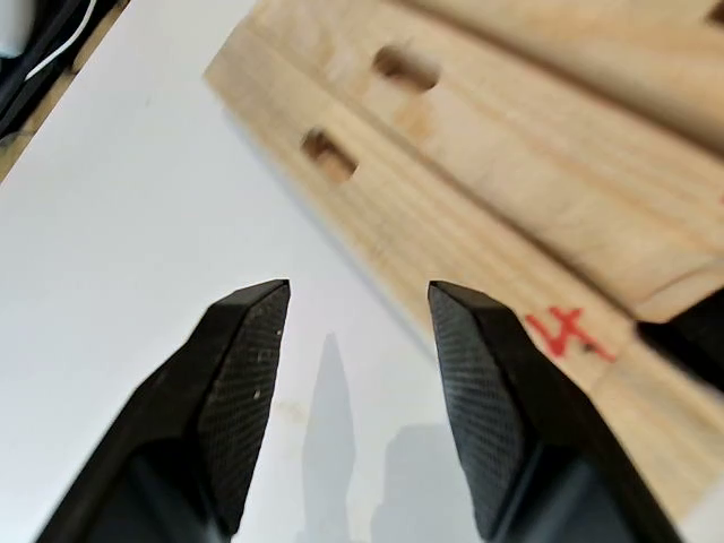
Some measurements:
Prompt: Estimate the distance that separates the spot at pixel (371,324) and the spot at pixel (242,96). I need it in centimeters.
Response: Approximately 12.9 cm.

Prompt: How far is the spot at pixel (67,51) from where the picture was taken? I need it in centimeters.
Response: Approximately 35.7 cm.

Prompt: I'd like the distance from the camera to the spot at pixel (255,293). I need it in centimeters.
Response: Approximately 8.5 cm.

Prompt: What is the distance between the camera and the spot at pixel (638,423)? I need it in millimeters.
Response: Approximately 85 mm.

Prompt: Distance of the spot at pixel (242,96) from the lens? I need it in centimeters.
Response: Approximately 16.9 cm.

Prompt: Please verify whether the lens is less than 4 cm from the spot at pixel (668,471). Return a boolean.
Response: False

